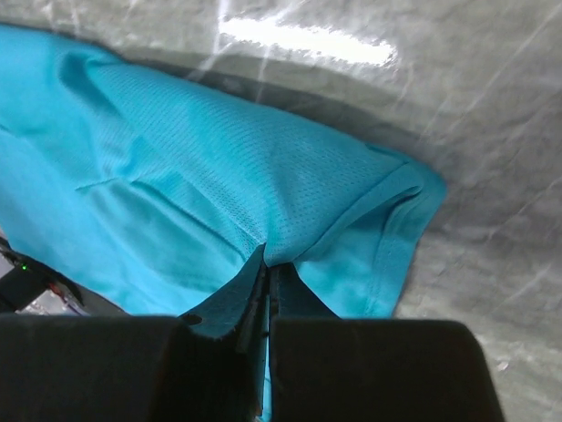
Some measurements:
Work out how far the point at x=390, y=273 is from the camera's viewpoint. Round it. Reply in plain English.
Relative to the camera, the point at x=390, y=273 sits at a depth of 16 centimeters.
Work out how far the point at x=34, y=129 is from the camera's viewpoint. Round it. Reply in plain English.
Relative to the camera, the point at x=34, y=129 sits at a depth of 24 centimeters.
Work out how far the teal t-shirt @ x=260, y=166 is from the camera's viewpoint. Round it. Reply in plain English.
Relative to the camera, the teal t-shirt @ x=260, y=166 sits at a depth of 13 centimeters.
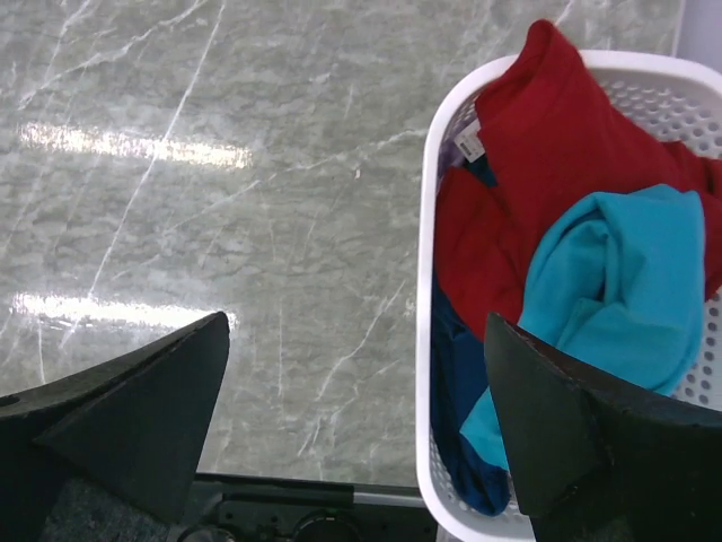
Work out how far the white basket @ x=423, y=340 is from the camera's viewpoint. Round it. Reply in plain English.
Relative to the camera, the white basket @ x=423, y=340 sits at a depth of 30 centimeters.
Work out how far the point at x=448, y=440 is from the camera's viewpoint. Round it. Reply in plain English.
Relative to the camera, the point at x=448, y=440 sits at a depth of 37 centimeters.
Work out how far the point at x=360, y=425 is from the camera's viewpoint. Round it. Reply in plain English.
Relative to the camera, the point at x=360, y=425 sits at a depth of 40 centimeters.
